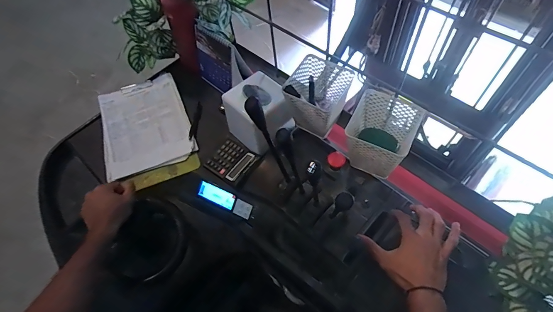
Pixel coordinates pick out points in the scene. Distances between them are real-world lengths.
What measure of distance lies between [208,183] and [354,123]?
0.39m

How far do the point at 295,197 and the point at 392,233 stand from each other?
0.20 meters

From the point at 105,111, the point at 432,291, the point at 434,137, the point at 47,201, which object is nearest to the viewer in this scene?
the point at 432,291

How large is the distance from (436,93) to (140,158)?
1.51 m

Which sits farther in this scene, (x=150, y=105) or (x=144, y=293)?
(x=150, y=105)

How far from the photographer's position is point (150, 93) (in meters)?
0.95

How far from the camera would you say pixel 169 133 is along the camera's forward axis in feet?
2.81

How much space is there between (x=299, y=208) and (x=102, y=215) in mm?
398

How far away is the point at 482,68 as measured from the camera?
1.44 m

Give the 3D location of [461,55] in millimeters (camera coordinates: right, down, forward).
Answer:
(876, -474, 1485)

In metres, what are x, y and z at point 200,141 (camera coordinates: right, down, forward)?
(-0.209, -0.039, 0.859)

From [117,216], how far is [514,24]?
5.211 ft

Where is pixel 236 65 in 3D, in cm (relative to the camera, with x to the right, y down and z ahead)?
(-10.6, -24.0, 83.3)

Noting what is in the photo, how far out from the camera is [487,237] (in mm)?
713

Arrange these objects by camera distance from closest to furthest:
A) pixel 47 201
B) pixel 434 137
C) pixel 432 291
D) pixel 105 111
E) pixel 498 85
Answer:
pixel 432 291, pixel 47 201, pixel 105 111, pixel 498 85, pixel 434 137

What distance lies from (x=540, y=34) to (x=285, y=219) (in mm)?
1217

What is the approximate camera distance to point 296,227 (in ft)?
2.17

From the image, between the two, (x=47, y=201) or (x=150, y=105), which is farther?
(x=150, y=105)

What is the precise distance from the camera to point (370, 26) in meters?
1.67

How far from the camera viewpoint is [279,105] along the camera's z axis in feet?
2.35

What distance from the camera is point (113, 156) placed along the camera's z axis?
81.8 centimetres

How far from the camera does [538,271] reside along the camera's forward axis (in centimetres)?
44.3

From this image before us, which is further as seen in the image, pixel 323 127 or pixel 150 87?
pixel 150 87
